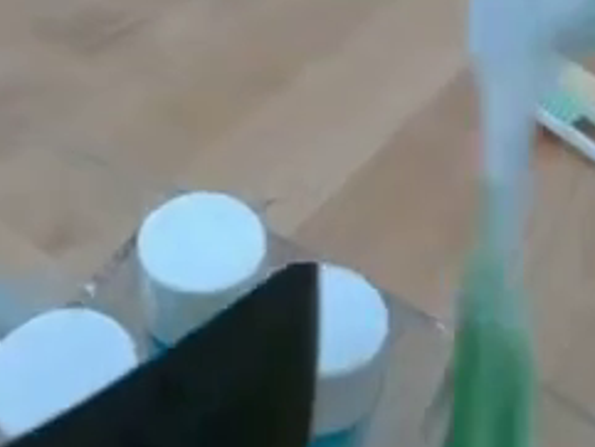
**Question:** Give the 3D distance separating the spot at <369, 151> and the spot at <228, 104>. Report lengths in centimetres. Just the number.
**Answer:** 5.6

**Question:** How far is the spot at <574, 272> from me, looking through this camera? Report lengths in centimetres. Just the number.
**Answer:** 26.5

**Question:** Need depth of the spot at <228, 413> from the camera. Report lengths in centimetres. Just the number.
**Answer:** 7.0

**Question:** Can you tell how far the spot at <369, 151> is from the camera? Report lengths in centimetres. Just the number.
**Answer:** 29.2

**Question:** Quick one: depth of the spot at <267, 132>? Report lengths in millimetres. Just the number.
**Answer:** 295

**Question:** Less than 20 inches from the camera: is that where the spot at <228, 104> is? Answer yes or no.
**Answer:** yes

